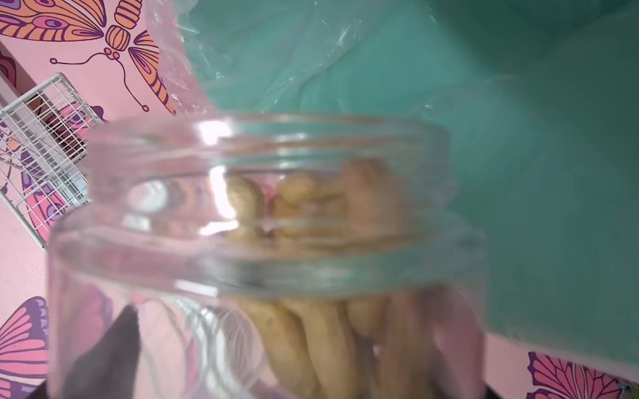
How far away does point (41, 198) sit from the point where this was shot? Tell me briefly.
Looks like 336 mm.
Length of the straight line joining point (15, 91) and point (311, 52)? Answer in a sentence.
The distance is about 385 mm.
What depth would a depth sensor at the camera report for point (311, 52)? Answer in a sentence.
It's roughly 208 mm from the lens.
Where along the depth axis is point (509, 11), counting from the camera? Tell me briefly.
274 mm.
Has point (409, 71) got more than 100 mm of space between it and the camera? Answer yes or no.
Yes
